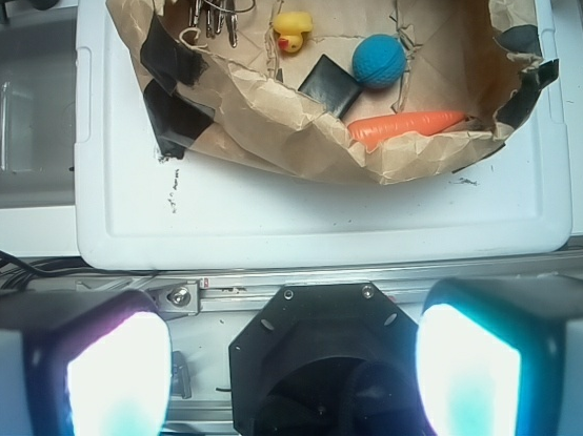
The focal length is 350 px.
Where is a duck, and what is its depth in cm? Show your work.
Location: (290, 25)
Edge pixels: (293, 12), (293, 53)
Size in the image = 53 - 12 = 41 px
True size ≈ 3.0 cm
Depth = focal length * true size / size in the image = 350 * 3.0 / 41 = 25.6 cm
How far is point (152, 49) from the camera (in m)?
0.177
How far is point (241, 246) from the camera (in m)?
0.280
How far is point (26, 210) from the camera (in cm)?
28.9
